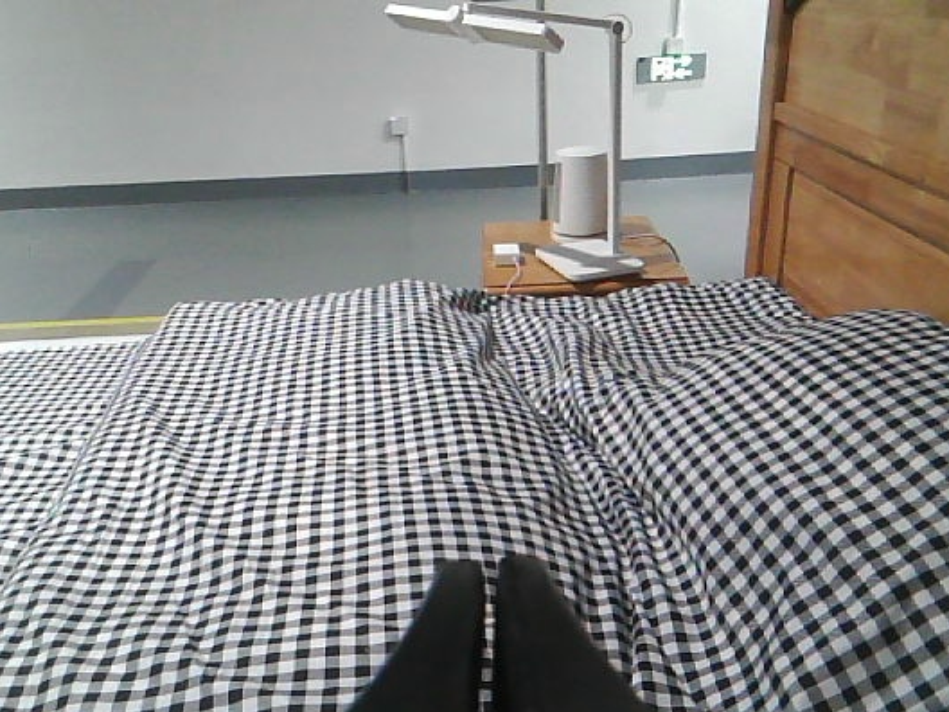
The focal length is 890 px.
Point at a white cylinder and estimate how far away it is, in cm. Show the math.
Position in the image: (581, 166)
Edges: (579, 146), (579, 236)
Size in the image = 236 - 146 = 90 px
True size ~ 19.2 cm
Depth = focal length * true size / size in the image = 890 * 19.2 / 90 = 189.9 cm
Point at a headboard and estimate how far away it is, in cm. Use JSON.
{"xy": [908, 171], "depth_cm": 106.7}
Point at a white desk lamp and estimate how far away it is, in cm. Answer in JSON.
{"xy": [532, 36], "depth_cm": 144.6}
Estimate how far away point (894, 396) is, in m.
0.779
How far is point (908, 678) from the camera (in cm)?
59.6
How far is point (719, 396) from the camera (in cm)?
90.6
